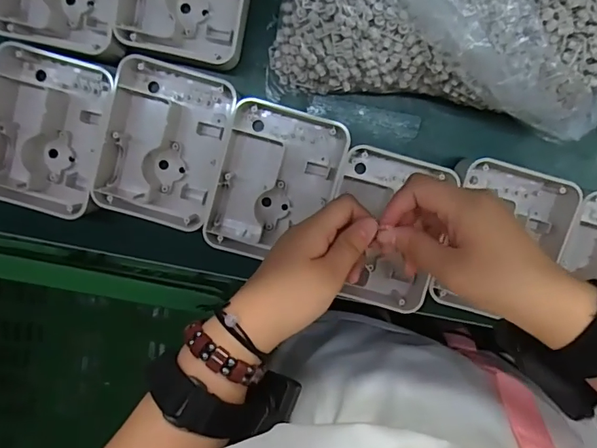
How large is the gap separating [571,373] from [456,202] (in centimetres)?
12.3

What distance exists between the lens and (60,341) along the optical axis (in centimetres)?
78.5

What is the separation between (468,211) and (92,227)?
0.539m

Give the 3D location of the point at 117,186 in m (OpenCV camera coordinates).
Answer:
(-0.162, -0.033, 0.411)

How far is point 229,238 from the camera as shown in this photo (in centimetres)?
40.0

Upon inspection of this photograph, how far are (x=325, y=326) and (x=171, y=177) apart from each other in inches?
8.03

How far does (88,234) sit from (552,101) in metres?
0.576

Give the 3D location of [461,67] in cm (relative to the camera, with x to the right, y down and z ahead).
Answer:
(11.9, -11.4, 33.7)

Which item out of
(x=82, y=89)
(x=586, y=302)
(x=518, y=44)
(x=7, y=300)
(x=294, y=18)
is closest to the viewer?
(x=586, y=302)

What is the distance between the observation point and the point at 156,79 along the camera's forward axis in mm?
402

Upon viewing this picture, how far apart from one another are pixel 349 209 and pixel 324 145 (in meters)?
0.121

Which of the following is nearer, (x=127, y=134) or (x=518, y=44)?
(x=518, y=44)

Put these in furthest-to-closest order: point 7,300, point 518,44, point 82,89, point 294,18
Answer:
point 7,300 > point 82,89 > point 294,18 > point 518,44

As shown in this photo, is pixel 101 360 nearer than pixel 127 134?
No

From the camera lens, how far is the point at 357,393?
13.44 inches

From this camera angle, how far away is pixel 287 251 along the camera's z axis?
0.292m

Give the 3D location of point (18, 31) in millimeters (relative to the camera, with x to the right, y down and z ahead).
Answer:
(-229, -157, 372)

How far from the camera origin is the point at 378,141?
426 mm

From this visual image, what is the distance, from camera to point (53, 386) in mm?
813

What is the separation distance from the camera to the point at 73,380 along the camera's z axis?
81.1 cm

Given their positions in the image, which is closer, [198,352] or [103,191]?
[198,352]

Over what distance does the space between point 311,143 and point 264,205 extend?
7.0 cm

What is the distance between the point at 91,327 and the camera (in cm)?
78.7
